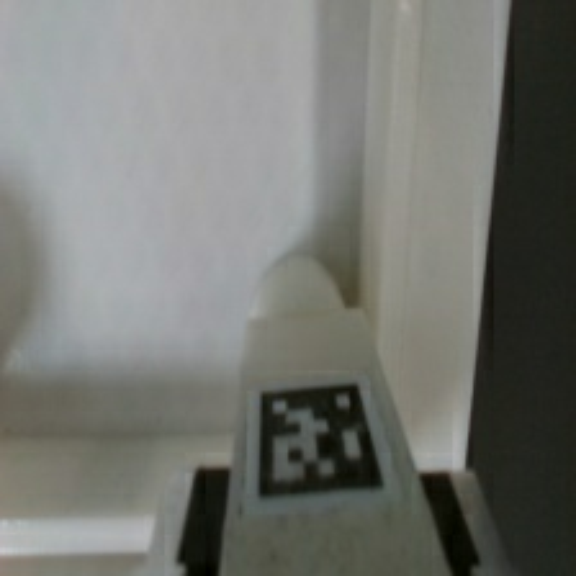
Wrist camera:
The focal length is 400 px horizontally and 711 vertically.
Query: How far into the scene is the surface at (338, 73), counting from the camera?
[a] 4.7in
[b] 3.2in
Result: a
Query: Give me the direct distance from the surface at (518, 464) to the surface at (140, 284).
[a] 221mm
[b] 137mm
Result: b
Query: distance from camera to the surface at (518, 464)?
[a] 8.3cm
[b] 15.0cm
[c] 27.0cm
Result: b
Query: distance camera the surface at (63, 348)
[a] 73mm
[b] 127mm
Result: b
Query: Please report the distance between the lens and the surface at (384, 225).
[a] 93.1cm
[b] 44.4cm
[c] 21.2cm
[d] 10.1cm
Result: d
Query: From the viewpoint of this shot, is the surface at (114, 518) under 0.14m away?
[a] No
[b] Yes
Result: b
